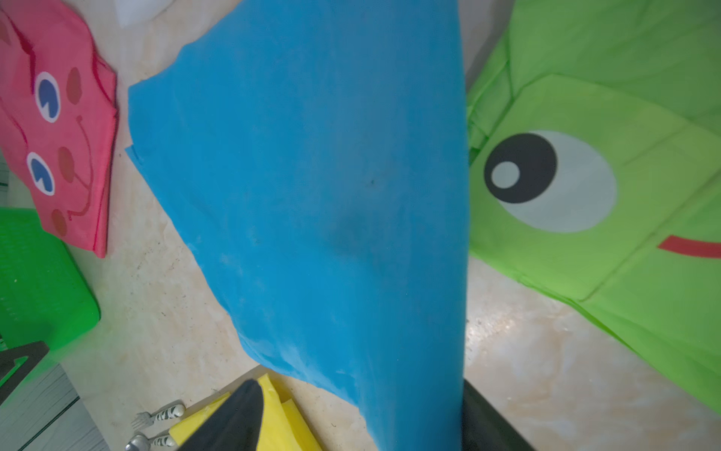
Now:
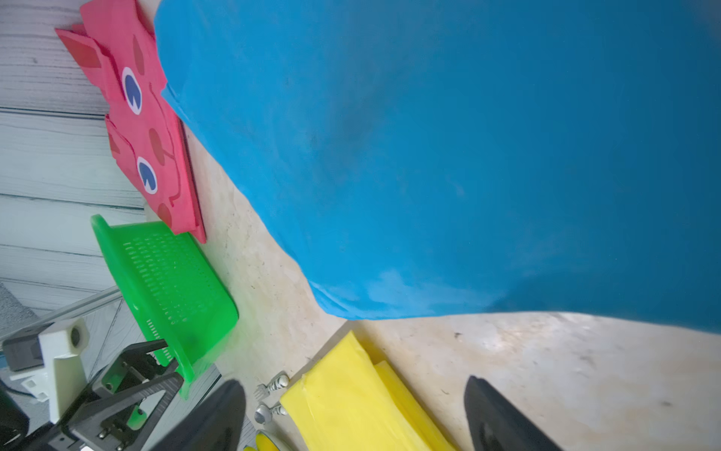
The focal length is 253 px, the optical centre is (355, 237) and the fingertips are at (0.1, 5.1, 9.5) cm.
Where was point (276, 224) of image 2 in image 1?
[215, 278]
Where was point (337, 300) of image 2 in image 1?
[256, 352]
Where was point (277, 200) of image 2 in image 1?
[222, 262]
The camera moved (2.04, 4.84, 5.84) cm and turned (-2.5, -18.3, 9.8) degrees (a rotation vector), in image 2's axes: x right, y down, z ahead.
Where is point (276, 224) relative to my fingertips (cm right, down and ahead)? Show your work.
Same point in image 1: (215, 278)
Lens distortion: small, but non-square pixels can throw off triangulation
Estimated depth ≈ 20.0 cm
Right of the camera = (x − centre x) × depth ÷ focal length = (276 − 355) × 20.0 ÷ 253 = -6.2 cm
Down from the camera = (y − centre y) × depth ÷ focal length = (224 − 237) × 20.0 ÷ 253 = -1.0 cm
From the fingertips = (right, down, depth) − fingertips = (-6.2, -1.0, 20.0) − (0.1, 5.1, 9.5) = (-6.3, -6.1, 10.5) cm
Between the fingers? no
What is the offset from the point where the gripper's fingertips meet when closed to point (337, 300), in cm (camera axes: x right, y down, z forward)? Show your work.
Same point in image 1: (256, 352)
Lens distortion: small, but non-square pixels can throw off triangulation
Estimated depth ≈ 19.3 cm
Right of the camera ≈ -1.4 cm
Down from the camera ≈ 4.5 cm
From the fingertips = (right, down, depth) − fingertips = (-1.4, 4.5, 19.3) − (0.1, 5.1, 9.5) = (-1.5, -0.6, 9.8) cm
Between the fingers? no
